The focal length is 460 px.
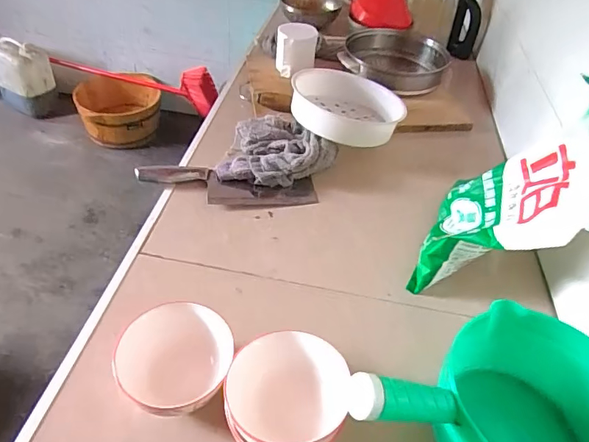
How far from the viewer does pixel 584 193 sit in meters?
0.49

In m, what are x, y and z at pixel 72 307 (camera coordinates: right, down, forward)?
(-0.657, 0.251, 1.375)

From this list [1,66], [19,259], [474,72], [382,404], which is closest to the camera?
[382,404]

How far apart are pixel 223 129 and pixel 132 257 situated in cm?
39.8

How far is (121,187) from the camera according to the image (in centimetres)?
169.0

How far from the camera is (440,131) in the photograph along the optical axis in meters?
0.90

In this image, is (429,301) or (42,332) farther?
(42,332)

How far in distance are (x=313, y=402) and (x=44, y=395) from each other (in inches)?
11.10

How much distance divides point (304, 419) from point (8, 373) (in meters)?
1.09

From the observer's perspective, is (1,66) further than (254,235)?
Yes

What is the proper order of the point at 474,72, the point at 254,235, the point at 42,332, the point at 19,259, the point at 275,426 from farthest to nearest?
the point at 19,259, the point at 42,332, the point at 474,72, the point at 254,235, the point at 275,426

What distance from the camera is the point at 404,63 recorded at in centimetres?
107.3

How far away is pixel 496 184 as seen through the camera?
0.64 m

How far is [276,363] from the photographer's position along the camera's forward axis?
467mm

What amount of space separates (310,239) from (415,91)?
463 millimetres

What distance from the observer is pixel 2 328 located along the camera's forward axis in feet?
4.24

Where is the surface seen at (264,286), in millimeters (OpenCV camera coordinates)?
(-41, 87, 623)

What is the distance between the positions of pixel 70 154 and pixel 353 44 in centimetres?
133.4

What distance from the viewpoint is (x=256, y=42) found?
110.0 cm

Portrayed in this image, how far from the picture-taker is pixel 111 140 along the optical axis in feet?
6.14

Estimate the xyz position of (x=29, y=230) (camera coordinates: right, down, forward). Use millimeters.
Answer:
(-887, 29, 1534)

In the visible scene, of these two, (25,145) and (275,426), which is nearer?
(275,426)

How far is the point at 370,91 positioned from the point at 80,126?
1511mm
